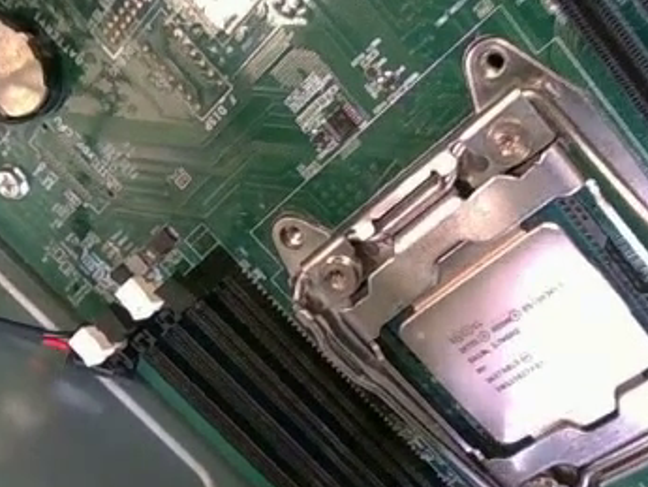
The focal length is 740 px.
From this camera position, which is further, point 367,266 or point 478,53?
point 367,266

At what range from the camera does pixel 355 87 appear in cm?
15.2

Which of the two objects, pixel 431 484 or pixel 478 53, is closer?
pixel 478 53

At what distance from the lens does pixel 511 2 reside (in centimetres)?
13.7

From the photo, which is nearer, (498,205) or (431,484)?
(498,205)

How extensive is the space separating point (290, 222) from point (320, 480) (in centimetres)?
7.1

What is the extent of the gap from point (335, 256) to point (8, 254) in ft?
0.292

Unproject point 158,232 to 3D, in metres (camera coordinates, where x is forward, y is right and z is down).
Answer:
(0.179, -0.038, -0.002)

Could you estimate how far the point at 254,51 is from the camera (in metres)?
0.156

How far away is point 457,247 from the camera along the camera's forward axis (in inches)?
5.90

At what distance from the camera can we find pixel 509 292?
0.149 m

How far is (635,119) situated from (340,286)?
6.9cm

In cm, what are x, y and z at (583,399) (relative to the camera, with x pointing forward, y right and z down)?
(15.3, 5.6, 3.4)

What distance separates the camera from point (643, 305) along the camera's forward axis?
14.4 cm

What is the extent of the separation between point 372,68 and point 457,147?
2.3 centimetres

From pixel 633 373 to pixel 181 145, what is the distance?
0.359 feet

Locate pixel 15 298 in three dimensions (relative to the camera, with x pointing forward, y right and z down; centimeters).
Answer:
(19.2, -7.6, 1.4)

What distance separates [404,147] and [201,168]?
0.047 m

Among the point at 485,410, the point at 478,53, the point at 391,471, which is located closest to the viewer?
the point at 478,53

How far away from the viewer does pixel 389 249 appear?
159 millimetres

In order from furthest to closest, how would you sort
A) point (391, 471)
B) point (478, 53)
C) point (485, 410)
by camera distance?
1. point (391, 471)
2. point (485, 410)
3. point (478, 53)

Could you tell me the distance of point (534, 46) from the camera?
13.8 cm

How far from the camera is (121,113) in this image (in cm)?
17.2
